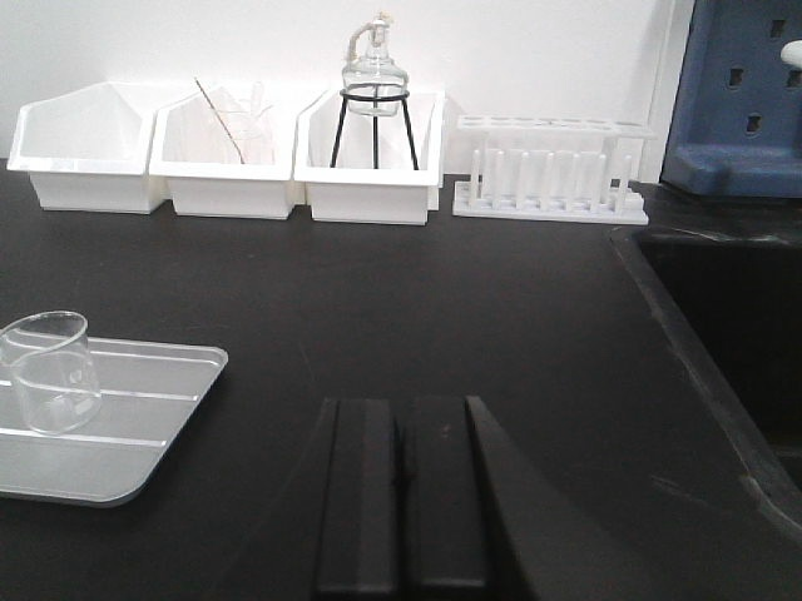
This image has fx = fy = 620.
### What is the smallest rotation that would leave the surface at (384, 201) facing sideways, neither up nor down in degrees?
13 deg.

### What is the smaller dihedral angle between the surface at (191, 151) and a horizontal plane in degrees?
84 deg.

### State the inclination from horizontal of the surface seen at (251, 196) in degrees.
79 deg.

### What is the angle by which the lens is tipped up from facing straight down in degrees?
62 deg.

